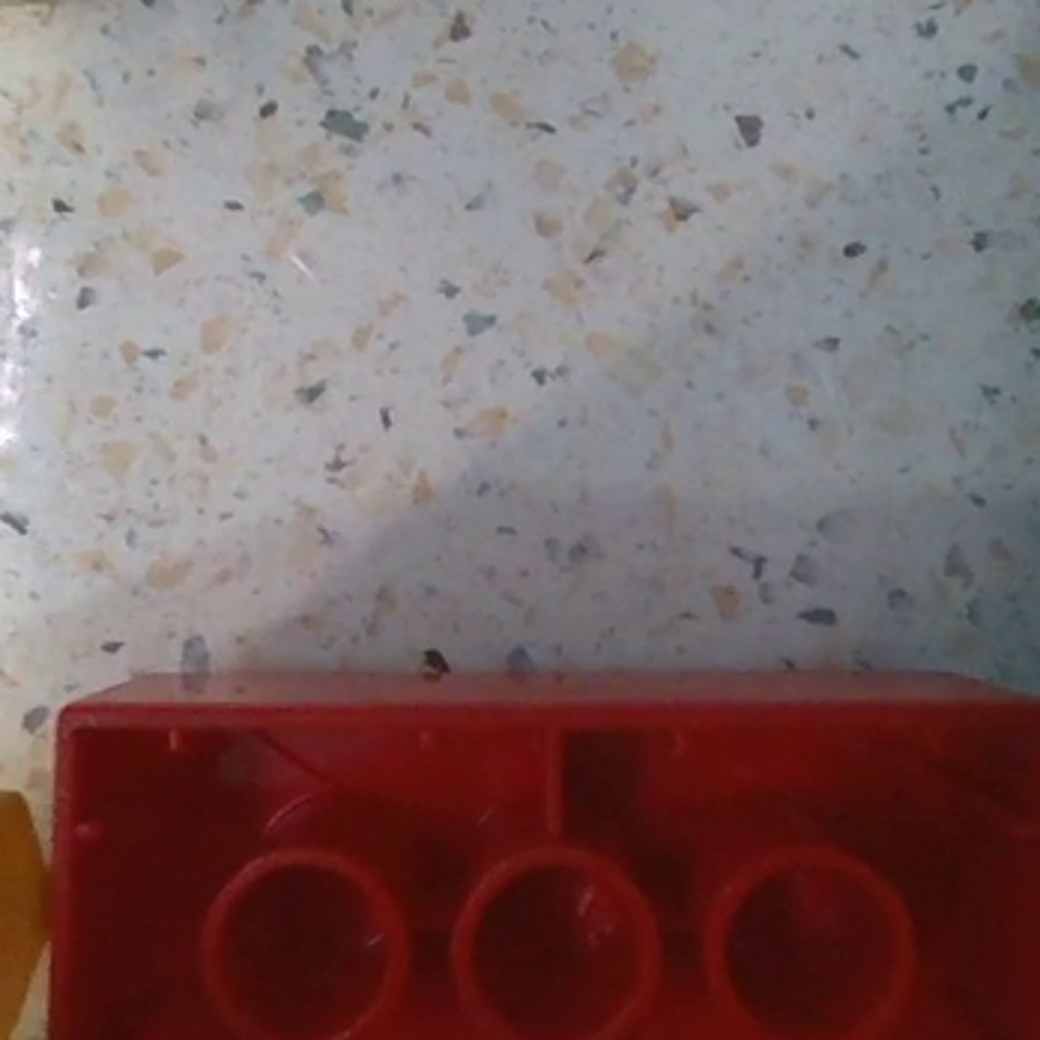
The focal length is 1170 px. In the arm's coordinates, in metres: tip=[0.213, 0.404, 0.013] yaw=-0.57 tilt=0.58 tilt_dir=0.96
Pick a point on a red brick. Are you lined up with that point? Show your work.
Red brick: at (554, 912)
Going straight down, the gripper lands at: (529, 849)
Offset right in the picture ~ 0.001 m
Offset up in the picture ~ 0.000 m
Picture right, in the arm's axes = (cos(yaw), sin(yaw)) = (cos(-0.57), sin(-0.57)) = (0.842, -0.540)
Picture up, in the arm's axes = (-sin(yaw), cos(yaw)) = (0.540, 0.842)
Move = offset right * picture right + offset up * picture up = 0.001 * (0.842, -0.540) + 0.000 * (0.540, 0.842) = (0.001, -0.001) m
Target = tip + move = (0.213, 0.404) + (0.001, -0.001) = (0.214, 0.403) m
Length of the move = sqrt(0.001**2 + (-0.001)**2) = 0.001 m
Lined up (within 0.02 m)? 0.001 < 0.02, so yes
